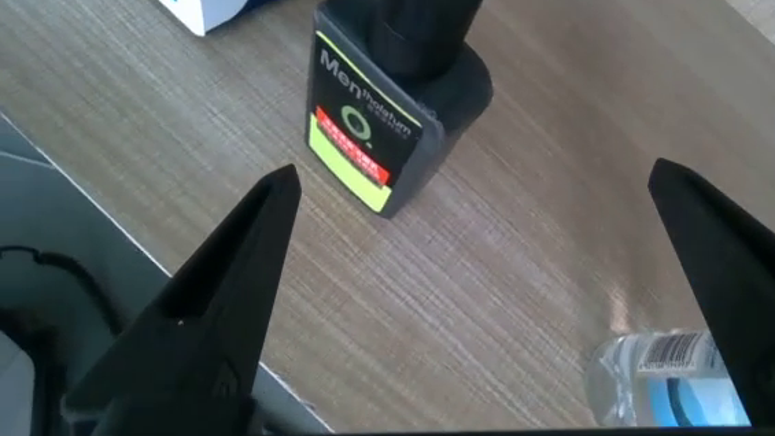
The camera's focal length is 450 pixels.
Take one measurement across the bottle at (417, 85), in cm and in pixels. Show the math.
Real span ≈ 7.6 cm
Edge pixels: (309, 85), (490, 85)
Apparent span = 490 - 309 = 181 px
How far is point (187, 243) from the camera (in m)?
0.210
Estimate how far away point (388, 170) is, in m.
0.202
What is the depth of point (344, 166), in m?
0.225
